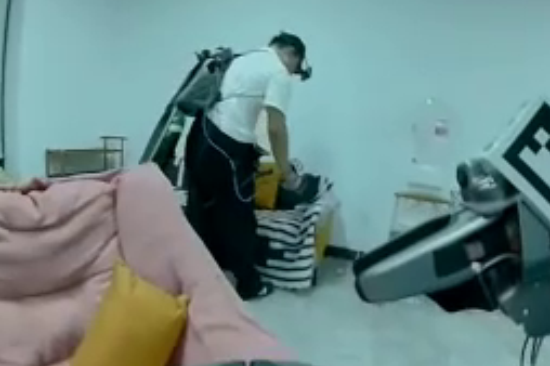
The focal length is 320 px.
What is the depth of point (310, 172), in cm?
254.4
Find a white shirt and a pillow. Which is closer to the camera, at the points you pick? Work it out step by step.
White shirt: at (258, 79), depth ≈ 150.3 cm
Pillow: at (139, 321), depth ≈ 55.8 cm
Comparison: 55.8 < 150.3
Answer: pillow
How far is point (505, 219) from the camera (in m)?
0.18
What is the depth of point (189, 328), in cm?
63.4
